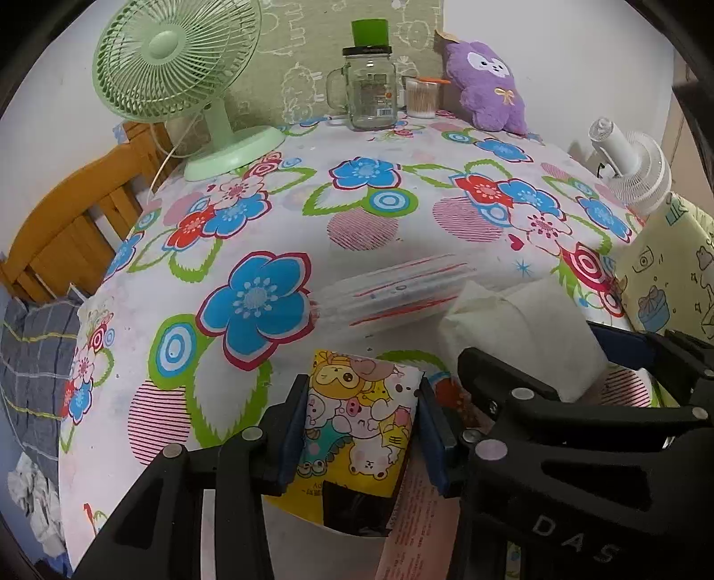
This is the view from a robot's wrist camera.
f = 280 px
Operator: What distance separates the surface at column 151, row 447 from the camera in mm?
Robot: approx. 112 mm
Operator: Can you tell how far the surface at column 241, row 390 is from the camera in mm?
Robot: approx. 134 mm
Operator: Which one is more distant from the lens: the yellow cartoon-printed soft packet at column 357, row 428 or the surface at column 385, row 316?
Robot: the surface at column 385, row 316
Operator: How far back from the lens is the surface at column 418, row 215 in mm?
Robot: approx. 208 mm
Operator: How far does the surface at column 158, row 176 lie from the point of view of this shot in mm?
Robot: approx. 382 mm
